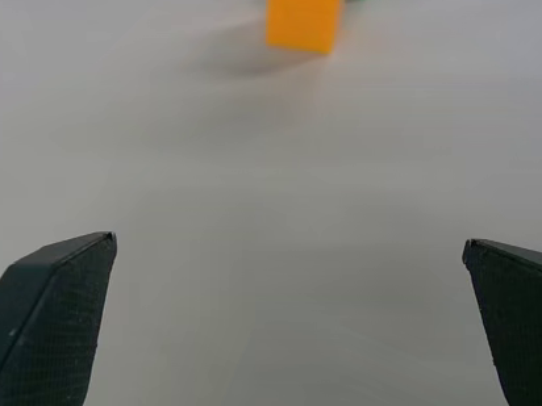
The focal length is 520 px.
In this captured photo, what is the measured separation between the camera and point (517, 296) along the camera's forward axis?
8.3 cm

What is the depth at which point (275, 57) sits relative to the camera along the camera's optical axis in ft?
0.794

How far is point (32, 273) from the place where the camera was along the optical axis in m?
0.071

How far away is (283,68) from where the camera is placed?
23.5 centimetres

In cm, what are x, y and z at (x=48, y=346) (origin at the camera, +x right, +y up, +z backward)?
(-3.0, -1.9, -6.7)

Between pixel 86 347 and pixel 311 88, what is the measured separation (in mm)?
166

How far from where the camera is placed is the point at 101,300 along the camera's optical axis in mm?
93

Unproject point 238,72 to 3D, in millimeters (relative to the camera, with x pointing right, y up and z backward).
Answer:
(-14, 58, -234)

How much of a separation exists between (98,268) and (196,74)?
0.161 meters

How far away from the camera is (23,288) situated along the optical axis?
68 mm

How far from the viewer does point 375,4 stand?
0.273 metres

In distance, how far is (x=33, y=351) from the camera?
0.208ft

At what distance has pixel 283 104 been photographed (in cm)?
21.7

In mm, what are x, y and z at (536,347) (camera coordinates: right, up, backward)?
(39, -22, -77)
